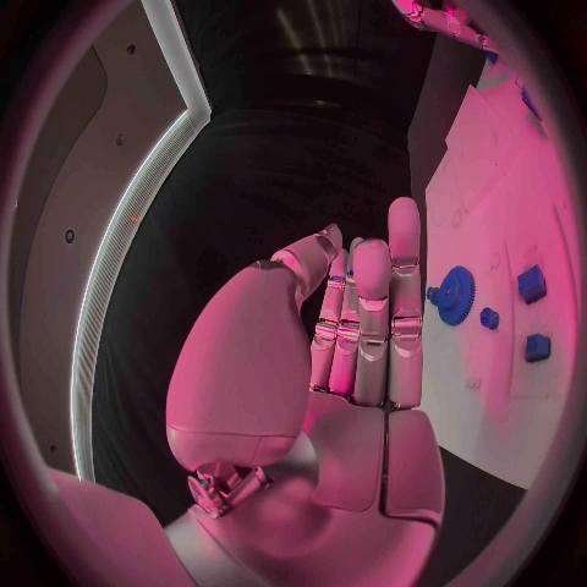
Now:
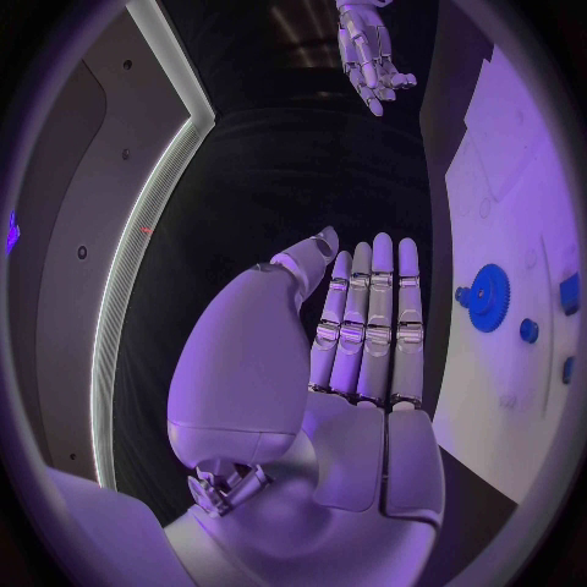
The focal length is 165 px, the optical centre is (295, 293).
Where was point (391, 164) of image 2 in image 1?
[379, 176]
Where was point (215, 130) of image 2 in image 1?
[211, 125]
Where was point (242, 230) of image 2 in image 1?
[233, 227]
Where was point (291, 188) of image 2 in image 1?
[283, 191]
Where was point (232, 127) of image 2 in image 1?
[228, 125]
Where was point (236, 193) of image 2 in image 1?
[228, 191]
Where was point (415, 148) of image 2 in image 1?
[403, 163]
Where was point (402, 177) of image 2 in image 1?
[389, 189]
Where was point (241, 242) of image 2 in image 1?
[231, 239]
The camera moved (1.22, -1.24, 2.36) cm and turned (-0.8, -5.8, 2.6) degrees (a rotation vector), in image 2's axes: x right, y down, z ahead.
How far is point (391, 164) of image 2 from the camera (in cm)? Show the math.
In image 1: (379, 176)
Lens distortion: too large to triangulate
Depth by eye ≈ 52.5 cm
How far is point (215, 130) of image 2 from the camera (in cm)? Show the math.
In image 1: (211, 125)
Lens distortion: too large to triangulate
Depth by eye ≈ 94.1 cm
